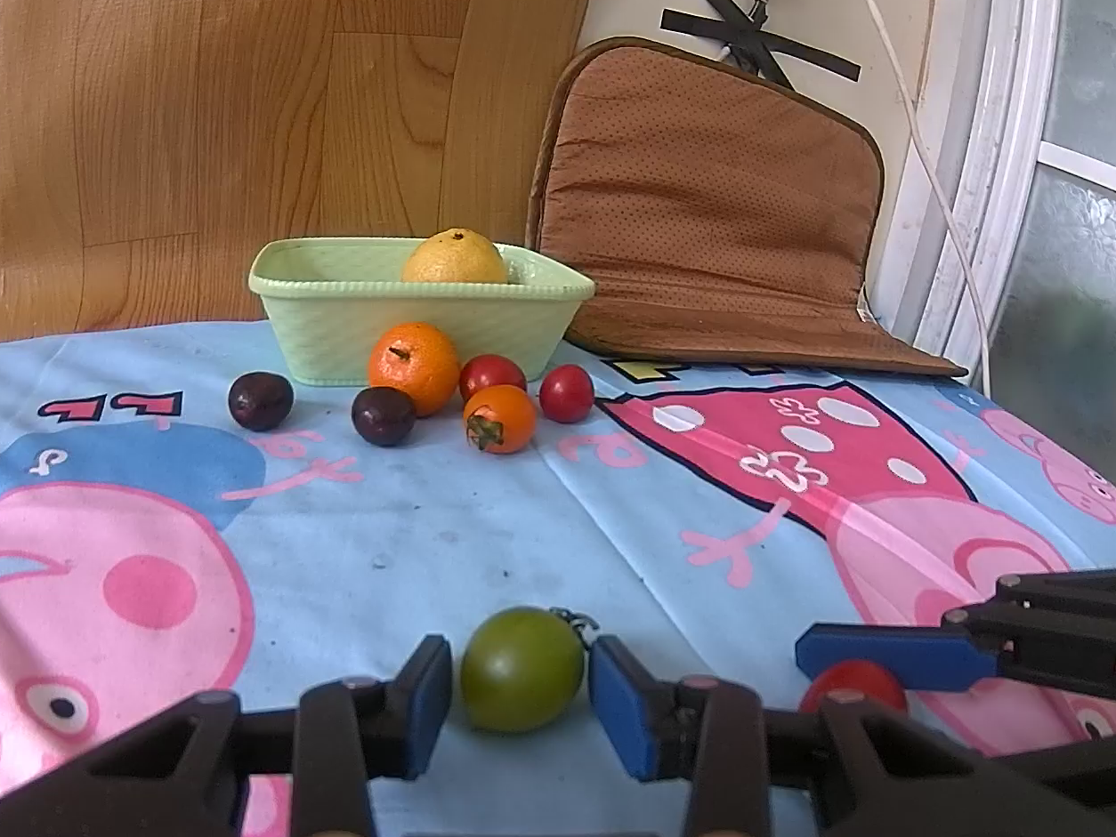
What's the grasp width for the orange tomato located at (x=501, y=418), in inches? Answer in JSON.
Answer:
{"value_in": 1.1}
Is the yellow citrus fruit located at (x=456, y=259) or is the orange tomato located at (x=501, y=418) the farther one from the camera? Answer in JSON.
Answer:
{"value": "yellow citrus fruit"}
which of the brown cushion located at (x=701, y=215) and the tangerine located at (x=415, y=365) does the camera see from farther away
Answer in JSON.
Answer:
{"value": "brown cushion"}
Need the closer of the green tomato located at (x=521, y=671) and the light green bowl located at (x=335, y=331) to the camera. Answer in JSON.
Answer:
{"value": "green tomato"}
